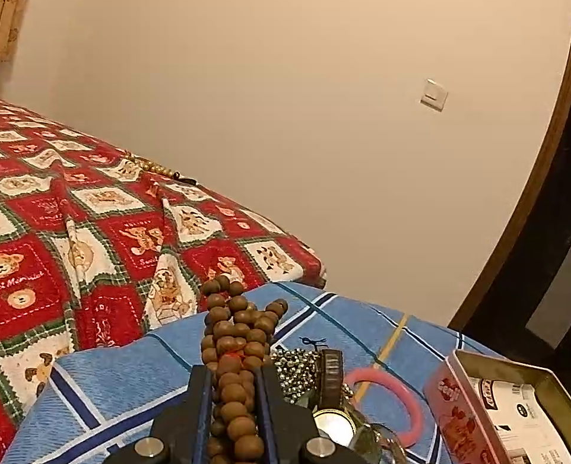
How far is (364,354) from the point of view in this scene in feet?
1.000

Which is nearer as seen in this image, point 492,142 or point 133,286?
point 133,286

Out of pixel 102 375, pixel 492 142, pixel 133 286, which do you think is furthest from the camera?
pixel 492 142

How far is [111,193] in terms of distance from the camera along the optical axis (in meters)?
0.412

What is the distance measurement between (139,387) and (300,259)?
0.359 m

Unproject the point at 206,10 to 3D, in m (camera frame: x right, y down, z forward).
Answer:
(-0.309, -1.021, 1.420)

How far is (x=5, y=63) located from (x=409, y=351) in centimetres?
224.6

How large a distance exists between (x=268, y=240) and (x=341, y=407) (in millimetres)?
313

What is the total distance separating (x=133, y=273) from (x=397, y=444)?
9.78 inches

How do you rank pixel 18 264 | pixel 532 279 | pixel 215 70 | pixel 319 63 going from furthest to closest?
pixel 532 279 > pixel 215 70 > pixel 319 63 > pixel 18 264

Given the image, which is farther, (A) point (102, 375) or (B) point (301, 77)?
(B) point (301, 77)

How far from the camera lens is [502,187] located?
1.170 m

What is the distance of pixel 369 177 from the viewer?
1345mm

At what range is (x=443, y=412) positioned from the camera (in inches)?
10.35

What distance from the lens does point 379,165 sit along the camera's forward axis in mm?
1323

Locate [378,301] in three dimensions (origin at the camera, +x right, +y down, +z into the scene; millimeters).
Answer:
(377, 266, 1418)

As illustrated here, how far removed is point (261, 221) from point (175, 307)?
0.311m

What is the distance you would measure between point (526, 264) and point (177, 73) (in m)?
2.746

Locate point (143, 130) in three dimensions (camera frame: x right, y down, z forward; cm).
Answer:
(-67.0, -51.6, 164.9)

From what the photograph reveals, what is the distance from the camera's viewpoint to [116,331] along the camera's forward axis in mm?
230

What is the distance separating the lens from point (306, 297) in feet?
1.112

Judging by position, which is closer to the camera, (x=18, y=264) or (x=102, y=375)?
(x=102, y=375)

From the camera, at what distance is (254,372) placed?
0.377ft
